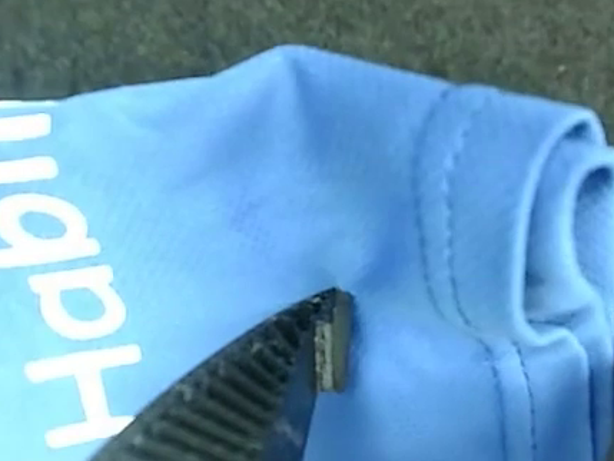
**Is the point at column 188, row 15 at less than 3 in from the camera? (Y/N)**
N.

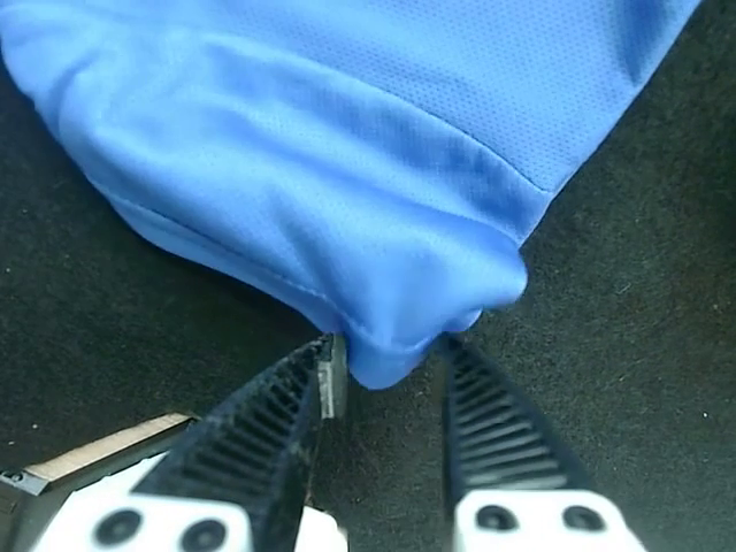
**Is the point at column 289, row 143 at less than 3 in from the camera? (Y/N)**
N.

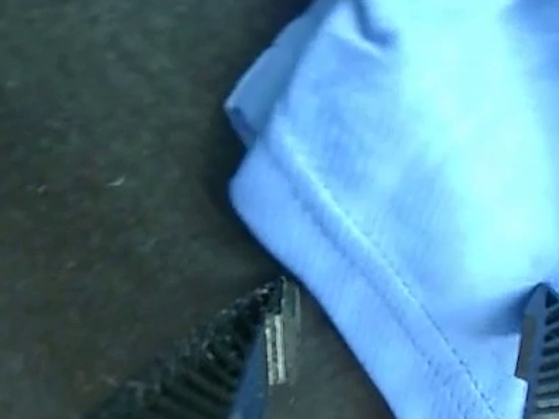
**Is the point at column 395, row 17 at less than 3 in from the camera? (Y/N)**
N.

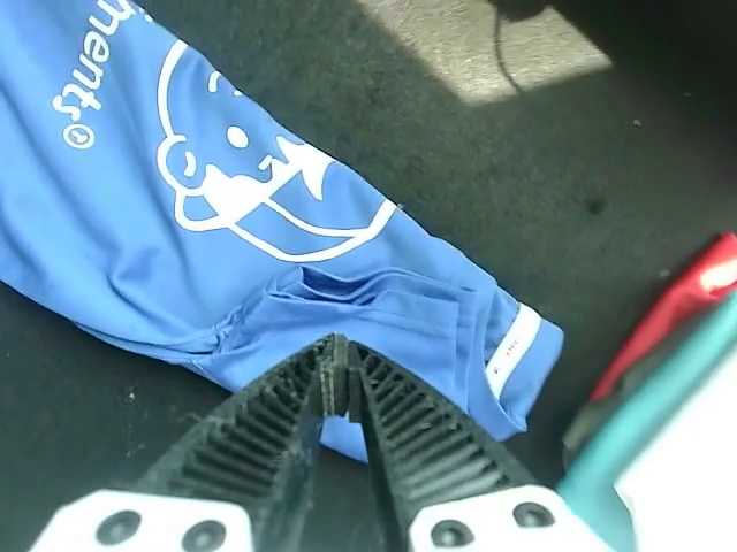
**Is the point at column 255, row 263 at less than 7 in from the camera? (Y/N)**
N.

